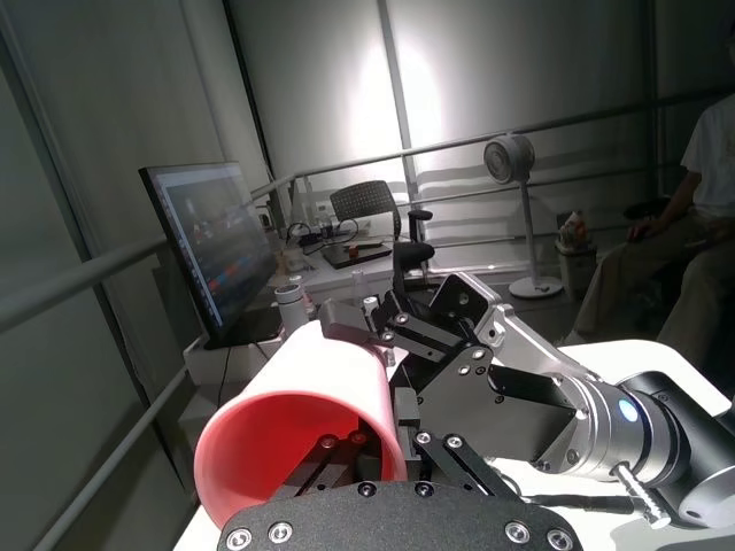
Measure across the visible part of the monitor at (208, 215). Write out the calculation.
Physical span ≈ 35.8 cm
Edge pixels: (187, 165), (247, 306)
Span in the image = √((247 − 187)² + (306 − 165)²) = 153 px
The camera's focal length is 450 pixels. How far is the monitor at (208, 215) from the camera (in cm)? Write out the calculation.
Depth = focal length × physical span / span in the image = 450 × 35.8 / 153 = 105.3 cm
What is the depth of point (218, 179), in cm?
121.2
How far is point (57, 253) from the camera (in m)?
1.065
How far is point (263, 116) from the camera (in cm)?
319.3
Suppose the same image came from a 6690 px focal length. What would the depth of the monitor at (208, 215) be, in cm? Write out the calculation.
Depth = focal length × physical span / span in the image = 6690 × 35.8 / 153 = 1565.4 cm
